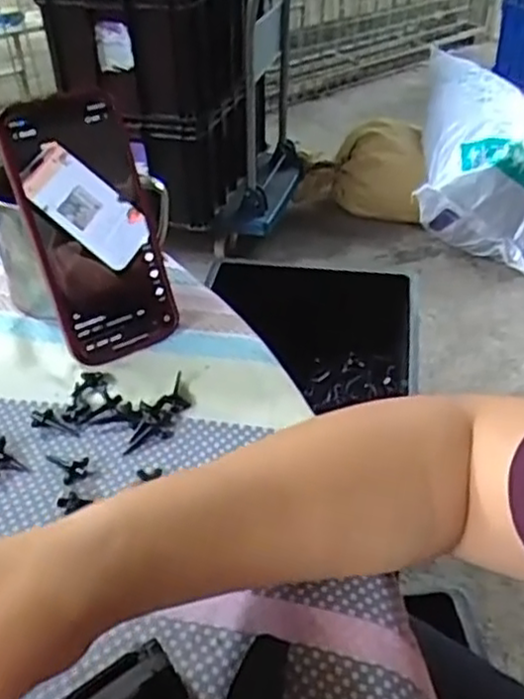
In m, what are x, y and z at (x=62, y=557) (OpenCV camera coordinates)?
(-0.061, 0.064, 0.220)

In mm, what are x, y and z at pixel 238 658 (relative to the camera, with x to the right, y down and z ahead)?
(-10, 130, 302)

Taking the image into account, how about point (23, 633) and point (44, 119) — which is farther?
point (44, 119)

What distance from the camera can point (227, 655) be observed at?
303 mm

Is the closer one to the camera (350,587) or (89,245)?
(350,587)

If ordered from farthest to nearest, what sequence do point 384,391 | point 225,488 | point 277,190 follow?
point 277,190, point 384,391, point 225,488

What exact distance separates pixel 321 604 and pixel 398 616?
1.37 inches

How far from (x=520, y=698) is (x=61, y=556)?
0.405 metres

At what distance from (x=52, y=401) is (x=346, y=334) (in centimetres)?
113.4

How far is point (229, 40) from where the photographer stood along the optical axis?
1892mm

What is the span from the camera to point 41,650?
213mm

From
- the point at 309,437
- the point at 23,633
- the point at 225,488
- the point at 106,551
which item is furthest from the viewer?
the point at 309,437

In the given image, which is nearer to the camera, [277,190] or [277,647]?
[277,647]

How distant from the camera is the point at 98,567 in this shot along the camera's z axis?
22.7 cm

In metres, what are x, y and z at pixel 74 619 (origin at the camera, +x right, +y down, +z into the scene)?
(-0.058, 0.084, 0.222)

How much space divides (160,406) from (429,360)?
139.8cm

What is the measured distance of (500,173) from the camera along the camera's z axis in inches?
77.80

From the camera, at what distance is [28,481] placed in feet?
1.240

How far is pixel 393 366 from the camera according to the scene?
151.8 cm

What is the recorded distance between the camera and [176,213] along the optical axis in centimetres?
200.2

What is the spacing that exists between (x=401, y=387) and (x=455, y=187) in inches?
27.39

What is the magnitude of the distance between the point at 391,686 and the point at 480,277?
190.2 centimetres

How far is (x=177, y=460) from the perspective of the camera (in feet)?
1.287
